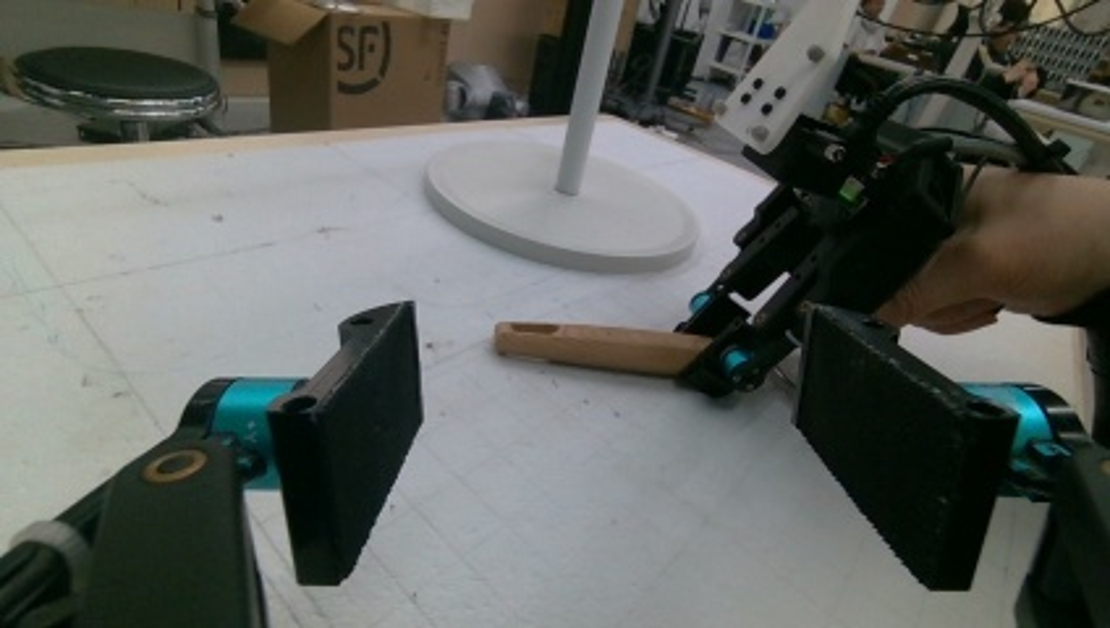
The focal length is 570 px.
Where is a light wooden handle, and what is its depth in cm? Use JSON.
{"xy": [595, 346], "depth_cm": 26.9}
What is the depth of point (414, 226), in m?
0.359
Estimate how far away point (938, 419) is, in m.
0.070
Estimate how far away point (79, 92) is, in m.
1.003
